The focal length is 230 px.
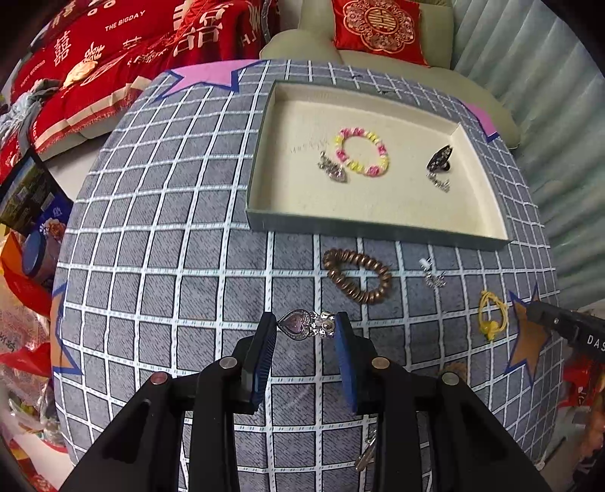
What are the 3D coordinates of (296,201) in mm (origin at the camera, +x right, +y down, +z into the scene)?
(-8, -53, 210)

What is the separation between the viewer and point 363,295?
18.0cm

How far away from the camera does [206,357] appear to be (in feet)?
0.523

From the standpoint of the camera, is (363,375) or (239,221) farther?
(239,221)

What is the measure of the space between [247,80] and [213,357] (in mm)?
383

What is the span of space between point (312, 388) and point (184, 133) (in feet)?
1.018

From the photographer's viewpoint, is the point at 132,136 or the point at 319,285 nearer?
the point at 319,285

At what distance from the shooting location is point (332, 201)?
0.702ft

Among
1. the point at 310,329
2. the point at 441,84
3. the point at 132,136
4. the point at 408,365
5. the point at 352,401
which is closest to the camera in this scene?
the point at 352,401

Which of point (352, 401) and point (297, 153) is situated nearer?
point (352, 401)

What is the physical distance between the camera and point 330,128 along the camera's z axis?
250 millimetres

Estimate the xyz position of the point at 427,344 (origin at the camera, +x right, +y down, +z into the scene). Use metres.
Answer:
(0.110, 0.077, 0.180)

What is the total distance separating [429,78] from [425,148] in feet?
2.230

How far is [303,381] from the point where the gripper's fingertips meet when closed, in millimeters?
67

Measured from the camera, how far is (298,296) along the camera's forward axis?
7.24 inches

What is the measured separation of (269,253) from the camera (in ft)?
0.633

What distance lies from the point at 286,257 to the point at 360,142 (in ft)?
0.547

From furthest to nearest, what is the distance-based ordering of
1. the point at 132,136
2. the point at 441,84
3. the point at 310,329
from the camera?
the point at 441,84
the point at 132,136
the point at 310,329

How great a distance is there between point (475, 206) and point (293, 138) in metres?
0.245

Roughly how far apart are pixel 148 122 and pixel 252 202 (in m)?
0.247

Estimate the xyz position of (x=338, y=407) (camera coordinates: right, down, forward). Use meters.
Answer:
(0.026, 0.118, 0.157)

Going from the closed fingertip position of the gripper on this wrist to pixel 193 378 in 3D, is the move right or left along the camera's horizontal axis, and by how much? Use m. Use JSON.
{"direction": "left", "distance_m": 0.042}

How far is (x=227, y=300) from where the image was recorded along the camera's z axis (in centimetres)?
17.6

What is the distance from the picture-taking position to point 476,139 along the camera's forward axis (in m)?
0.312

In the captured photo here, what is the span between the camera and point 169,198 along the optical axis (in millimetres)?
202

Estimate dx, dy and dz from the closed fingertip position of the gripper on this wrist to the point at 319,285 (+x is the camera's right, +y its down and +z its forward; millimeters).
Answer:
(12, -13, 58)

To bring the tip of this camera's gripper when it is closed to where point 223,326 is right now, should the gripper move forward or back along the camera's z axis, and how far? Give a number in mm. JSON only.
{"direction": "forward", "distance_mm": 39}
